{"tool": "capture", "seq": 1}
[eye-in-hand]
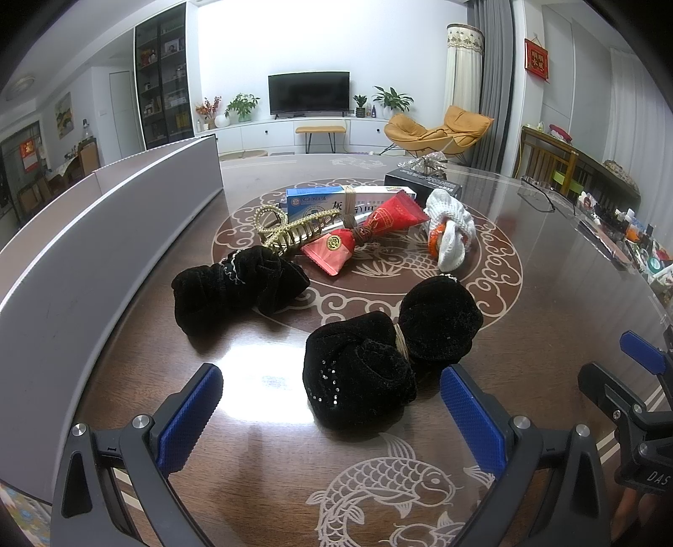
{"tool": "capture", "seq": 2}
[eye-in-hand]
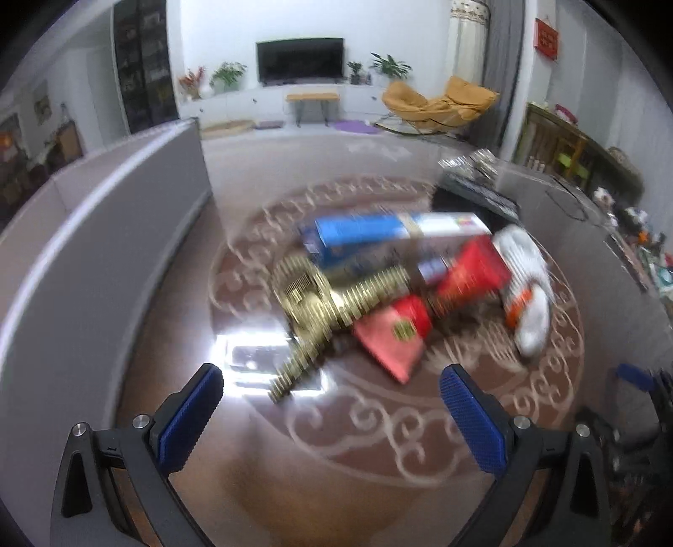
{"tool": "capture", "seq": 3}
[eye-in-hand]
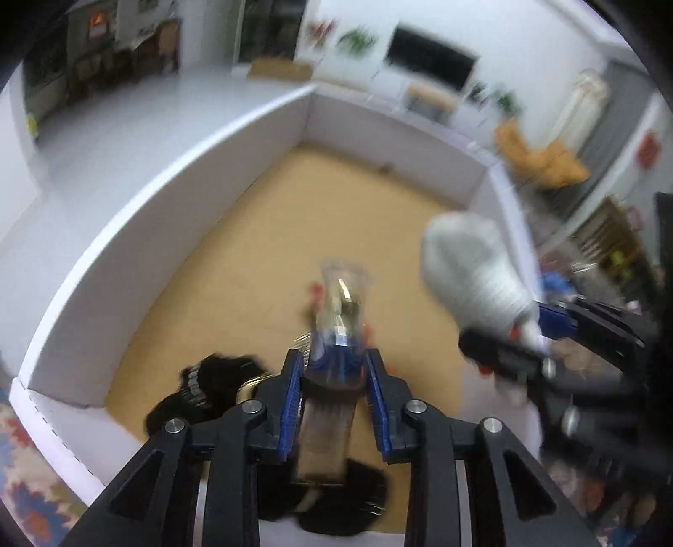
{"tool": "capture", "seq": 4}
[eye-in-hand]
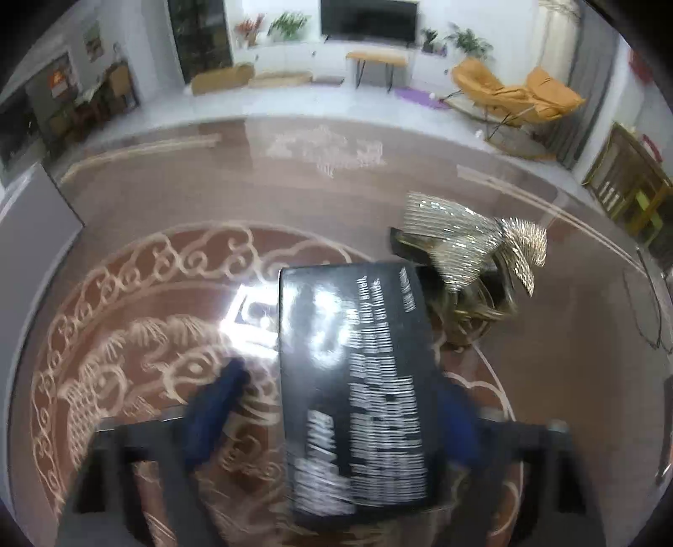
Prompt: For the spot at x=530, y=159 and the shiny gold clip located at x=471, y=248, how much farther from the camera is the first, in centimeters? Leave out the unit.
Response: 110.3

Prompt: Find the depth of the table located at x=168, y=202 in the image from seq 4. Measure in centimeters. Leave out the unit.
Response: 18.9

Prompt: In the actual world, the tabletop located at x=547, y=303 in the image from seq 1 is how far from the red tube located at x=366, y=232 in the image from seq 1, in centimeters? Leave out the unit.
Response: 23.7

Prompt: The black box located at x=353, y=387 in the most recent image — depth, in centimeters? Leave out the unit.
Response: 8.3

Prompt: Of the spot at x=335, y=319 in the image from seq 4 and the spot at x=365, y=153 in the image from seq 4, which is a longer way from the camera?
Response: spot at x=365, y=153 in the image from seq 4

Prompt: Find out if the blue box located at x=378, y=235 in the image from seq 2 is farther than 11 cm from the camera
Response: Yes.

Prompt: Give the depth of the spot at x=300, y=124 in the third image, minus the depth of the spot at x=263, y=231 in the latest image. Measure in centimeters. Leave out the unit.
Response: 16.6

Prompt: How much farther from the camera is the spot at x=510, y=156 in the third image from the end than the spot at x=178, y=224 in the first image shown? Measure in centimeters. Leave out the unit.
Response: 156.2

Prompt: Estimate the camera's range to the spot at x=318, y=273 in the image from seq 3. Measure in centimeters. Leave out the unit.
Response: 24.7

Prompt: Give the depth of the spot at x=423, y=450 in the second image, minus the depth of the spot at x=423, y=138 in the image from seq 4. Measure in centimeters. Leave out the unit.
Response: -9.8

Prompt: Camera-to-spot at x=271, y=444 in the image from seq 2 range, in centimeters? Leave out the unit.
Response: 14.1

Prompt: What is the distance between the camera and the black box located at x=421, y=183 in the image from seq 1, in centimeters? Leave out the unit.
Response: 34.8

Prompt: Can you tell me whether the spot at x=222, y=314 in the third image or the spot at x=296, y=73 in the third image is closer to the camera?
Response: spot at x=222, y=314 in the third image

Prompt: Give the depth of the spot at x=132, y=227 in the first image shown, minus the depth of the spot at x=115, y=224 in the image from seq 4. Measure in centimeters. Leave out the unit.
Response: 3.0

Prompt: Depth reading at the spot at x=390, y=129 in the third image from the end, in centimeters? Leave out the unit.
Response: 197.8

